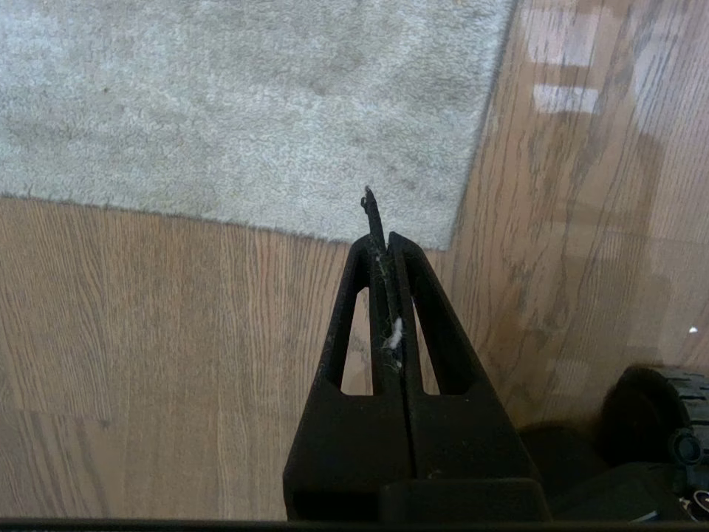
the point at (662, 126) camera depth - 440 mm
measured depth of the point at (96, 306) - 525 mm
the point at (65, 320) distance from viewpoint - 535 mm
